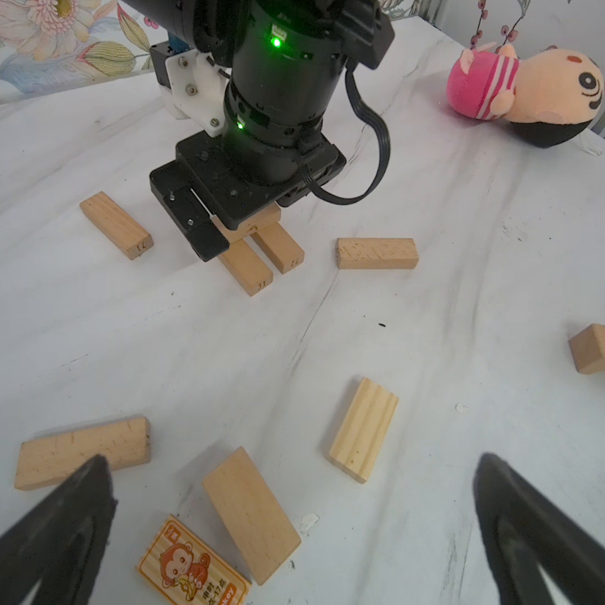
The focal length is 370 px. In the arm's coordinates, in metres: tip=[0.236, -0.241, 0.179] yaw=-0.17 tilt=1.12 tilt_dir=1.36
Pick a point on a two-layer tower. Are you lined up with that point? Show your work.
Two-layer tower: at (257, 257)
Spot straight below the gripper: (268, 528)
Error right in the picture ≈ -0.015 m
Error up in the picture ≈ 0.190 m
Picture right, in the arm's axes = (cos(yaw), sin(yaw)) = (cos(-0.17), sin(-0.17)) = (0.986, -0.169)
Picture up, in the arm's axes = (-sin(yaw), cos(yaw)) = (0.169, 0.986)
Move = error right × picture right + error up × picture up = -0.015 × (0.986, -0.169) + 0.190 × (0.169, 0.986) = (0.017, 0.190) m
Target = tip + move = (0.236, -0.241) + (0.017, 0.190) = (0.253, -0.051) m
Length of the move = √(0.017² + 0.190²) = 0.191 m
Lined up (within 0.02 m)? 0.191 ≥ 0.02, so no
